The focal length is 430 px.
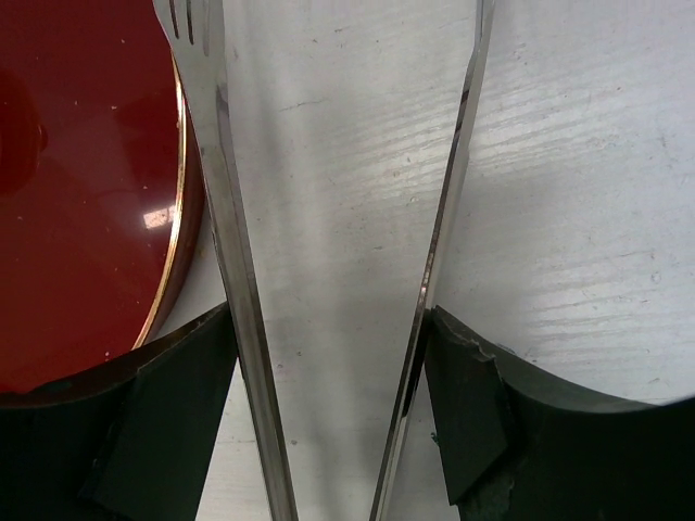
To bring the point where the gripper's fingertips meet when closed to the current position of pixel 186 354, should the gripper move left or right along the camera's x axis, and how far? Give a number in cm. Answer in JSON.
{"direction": "left", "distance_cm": 3.3}

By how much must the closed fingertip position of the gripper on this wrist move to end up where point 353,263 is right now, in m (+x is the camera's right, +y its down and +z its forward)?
(0.008, -0.018, 0.012)

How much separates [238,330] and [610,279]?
12.2cm

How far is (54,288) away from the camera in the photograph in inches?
7.95

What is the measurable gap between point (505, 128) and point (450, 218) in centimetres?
3.4

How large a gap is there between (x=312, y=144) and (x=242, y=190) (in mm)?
34

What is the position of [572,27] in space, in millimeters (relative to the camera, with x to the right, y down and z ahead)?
(69, -74, 129)

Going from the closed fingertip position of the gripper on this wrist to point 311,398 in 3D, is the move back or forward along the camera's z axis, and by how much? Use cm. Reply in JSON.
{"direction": "forward", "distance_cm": 2.8}

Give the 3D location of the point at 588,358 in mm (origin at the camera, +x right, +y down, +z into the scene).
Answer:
(82, 31, 144)

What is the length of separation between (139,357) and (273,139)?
98 mm

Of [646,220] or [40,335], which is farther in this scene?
[40,335]

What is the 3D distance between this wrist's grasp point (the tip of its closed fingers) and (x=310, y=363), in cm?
3.5

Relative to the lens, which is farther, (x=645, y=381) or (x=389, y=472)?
(x=389, y=472)

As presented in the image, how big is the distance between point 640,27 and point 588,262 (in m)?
0.071

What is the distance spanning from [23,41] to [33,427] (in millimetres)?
201

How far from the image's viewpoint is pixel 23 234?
20.1 cm

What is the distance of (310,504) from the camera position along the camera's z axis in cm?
18.7

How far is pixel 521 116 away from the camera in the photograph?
0.137 meters

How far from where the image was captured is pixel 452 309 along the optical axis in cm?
15.4

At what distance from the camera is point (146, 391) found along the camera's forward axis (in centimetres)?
8.3

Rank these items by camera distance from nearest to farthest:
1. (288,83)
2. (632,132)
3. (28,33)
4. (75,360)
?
(632,132) → (288,83) → (28,33) → (75,360)

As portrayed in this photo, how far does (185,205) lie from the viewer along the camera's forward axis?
149mm

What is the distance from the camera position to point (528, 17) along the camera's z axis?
13.2 centimetres

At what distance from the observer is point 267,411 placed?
0.145 metres

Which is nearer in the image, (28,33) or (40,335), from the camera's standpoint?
(28,33)

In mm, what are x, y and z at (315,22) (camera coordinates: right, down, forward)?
(-12, -87, 150)

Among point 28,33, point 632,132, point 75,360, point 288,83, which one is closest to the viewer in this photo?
point 632,132
